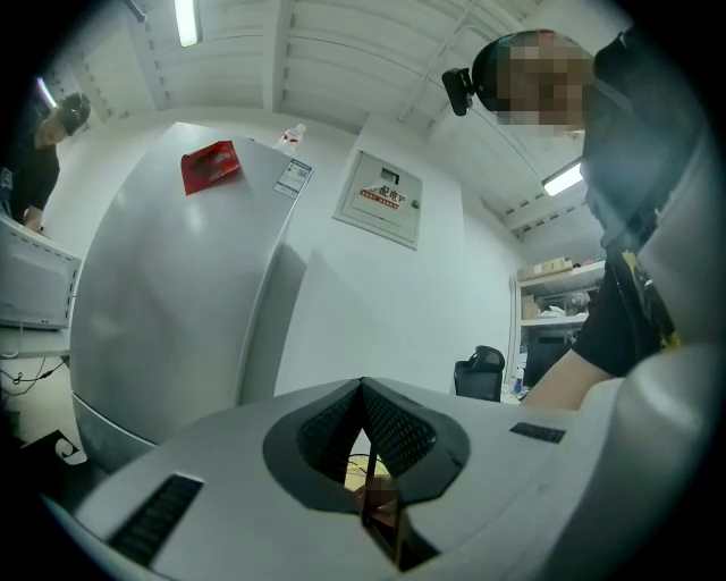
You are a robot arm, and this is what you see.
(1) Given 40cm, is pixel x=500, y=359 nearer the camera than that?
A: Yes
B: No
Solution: B
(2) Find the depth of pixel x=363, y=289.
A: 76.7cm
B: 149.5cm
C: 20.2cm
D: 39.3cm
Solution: A
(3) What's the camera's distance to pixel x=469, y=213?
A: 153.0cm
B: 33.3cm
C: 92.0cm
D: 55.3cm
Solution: A
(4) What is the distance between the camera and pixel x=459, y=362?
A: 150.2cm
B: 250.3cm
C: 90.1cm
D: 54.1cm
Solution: C
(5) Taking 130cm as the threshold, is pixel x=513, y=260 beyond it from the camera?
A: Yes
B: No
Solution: A
